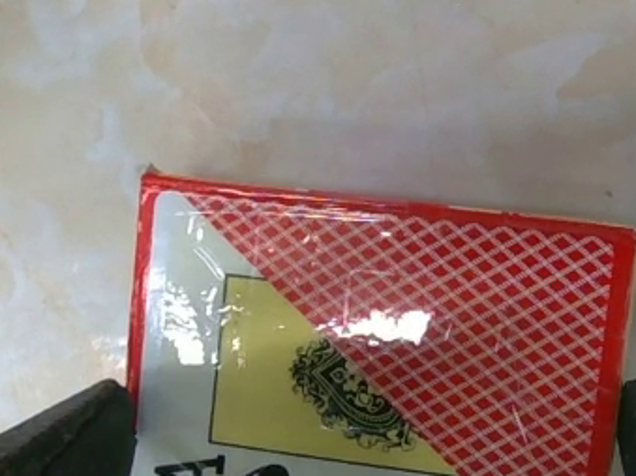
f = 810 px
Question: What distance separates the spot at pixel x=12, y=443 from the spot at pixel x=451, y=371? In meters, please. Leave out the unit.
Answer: 0.070

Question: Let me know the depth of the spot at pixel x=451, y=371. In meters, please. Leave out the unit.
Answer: 0.140

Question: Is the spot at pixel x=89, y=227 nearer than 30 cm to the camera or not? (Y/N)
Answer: Y.

